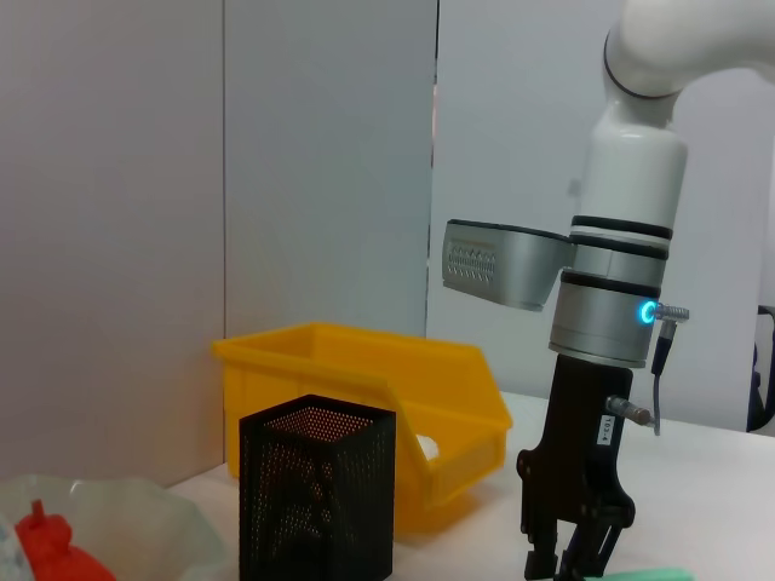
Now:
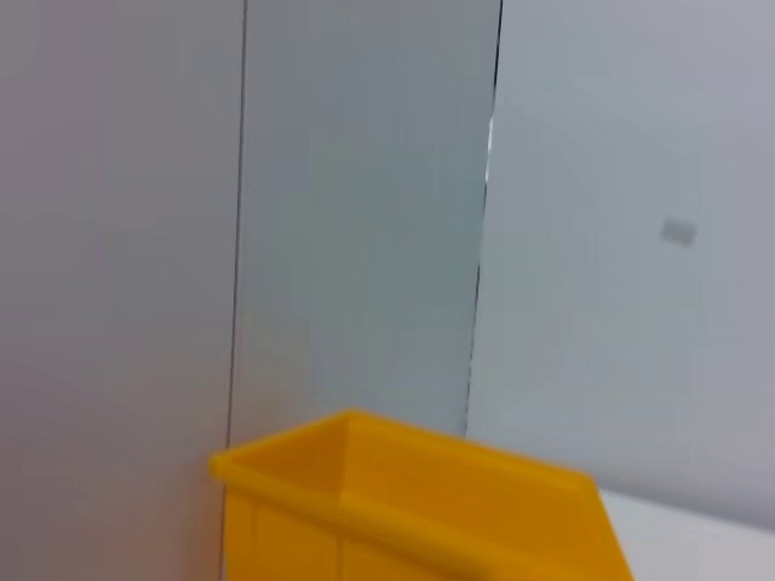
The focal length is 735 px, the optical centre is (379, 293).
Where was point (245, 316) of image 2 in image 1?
[233, 246]
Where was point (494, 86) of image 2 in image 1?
[434, 75]
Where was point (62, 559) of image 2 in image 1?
[114, 399]
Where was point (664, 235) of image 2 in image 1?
[569, 193]
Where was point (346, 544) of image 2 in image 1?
[304, 386]
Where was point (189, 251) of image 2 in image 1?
[190, 196]
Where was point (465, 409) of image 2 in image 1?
hidden
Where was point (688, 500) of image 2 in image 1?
hidden
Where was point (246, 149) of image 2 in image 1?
[228, 126]
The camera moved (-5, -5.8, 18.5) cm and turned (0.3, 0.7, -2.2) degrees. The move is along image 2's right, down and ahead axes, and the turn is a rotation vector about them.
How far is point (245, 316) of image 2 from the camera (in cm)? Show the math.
In image 1: (233, 246)
Lens distortion: small
With the camera's turn undone = (233, 246) rotated by (-0.3, -0.7, 2.2) degrees = (226, 244)
Shift in y = 244 - 316 = -72 px
Pixels from centre = 244 - 293 = -49 px
Depth = (focal length * move down - pixels from centre * move ahead) / shift = (735 * (-5.8) - (-49) * 18.5) / (-72) = (-4263 - (-906.5)) / (-72) = -3356.5 / (-72) = 46.6 cm
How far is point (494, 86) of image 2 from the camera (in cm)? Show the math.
In image 1: (434, 75)
Lens distortion: small
With the camera's turn undone = (434, 75) rotated by (-0.3, -0.7, 2.2) degrees = (433, 81)
Shift in x = 433 - 494 = -61 px
Pixels from centre = 433 - 379 = 54 px
Depth = (focal length * move right - pixels from centre * move ahead) / shift = (735 * (-5) - 54 * 18.5) / (-61) = (-3675 - 999) / (-61) = -4674 / (-61) = 76.6 cm
